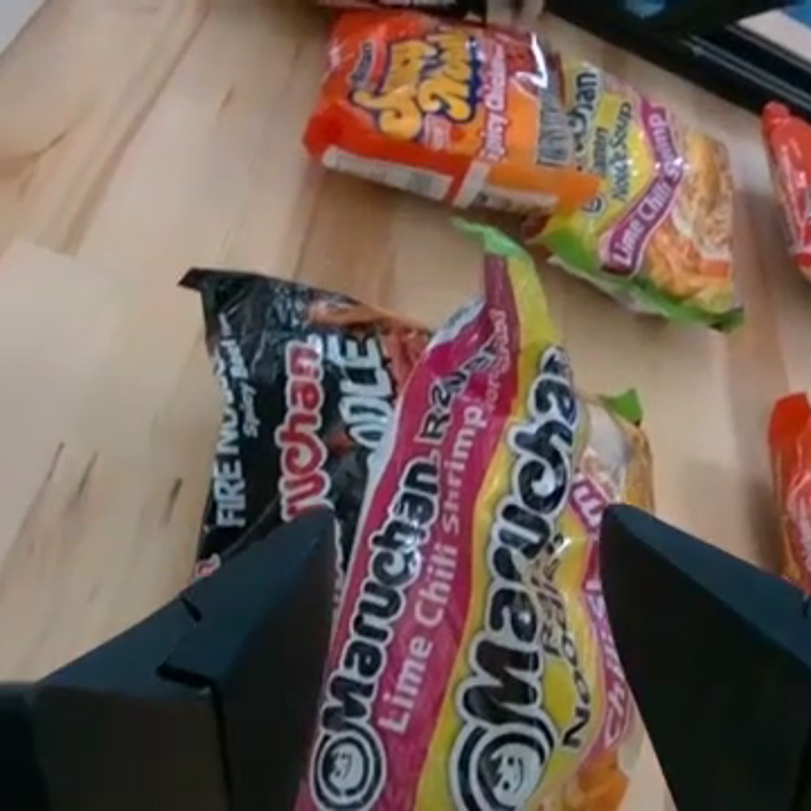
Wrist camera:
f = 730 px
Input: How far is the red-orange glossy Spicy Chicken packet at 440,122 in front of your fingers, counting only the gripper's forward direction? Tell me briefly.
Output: Estimated 23.0 cm.
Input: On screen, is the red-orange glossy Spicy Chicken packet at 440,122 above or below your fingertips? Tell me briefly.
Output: The red-orange glossy Spicy Chicken packet at 440,122 appears above the fingertips in the image.
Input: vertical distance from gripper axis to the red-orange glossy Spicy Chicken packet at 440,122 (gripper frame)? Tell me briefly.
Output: 6.5 cm up in the tool frame.
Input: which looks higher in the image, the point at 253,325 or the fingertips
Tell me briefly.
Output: The point at 253,325 is higher in the image.
